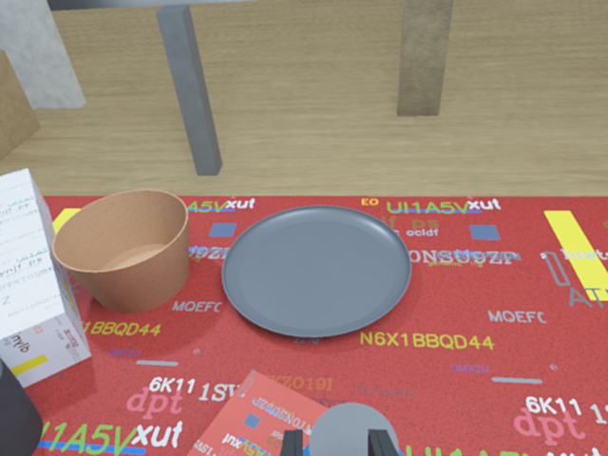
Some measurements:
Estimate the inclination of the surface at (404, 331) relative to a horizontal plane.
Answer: 0 deg
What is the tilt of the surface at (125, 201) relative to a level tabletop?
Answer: 79 deg
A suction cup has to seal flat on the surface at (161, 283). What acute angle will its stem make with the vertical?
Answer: 78 deg
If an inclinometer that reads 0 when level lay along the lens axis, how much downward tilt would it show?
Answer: 39 deg
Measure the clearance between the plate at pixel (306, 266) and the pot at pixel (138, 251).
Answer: 33 mm
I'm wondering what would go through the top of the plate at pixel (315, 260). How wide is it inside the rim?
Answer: 173 mm
